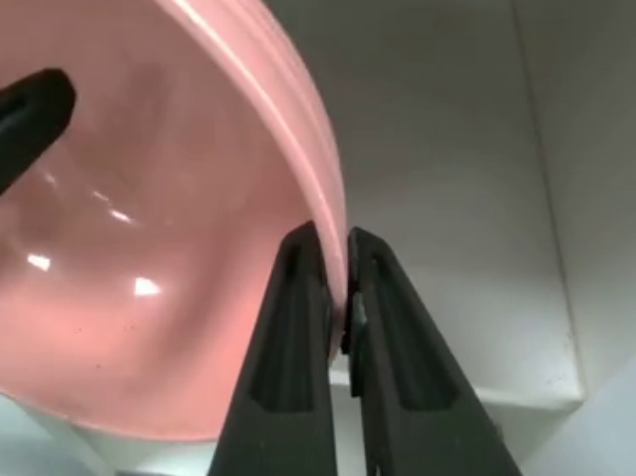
**Am I right that the surface at (228, 226) is closer to the camera than the surface at (146, 459), or not? Yes or no?**
yes

**Which is nearer in depth, the surface at (604, 300) or the bowl at (95, 209)?**
the bowl at (95, 209)

**how far away is the surface at (136, 151) from the camera in this shot
[m] No need to be exact.**
around 0.16 m

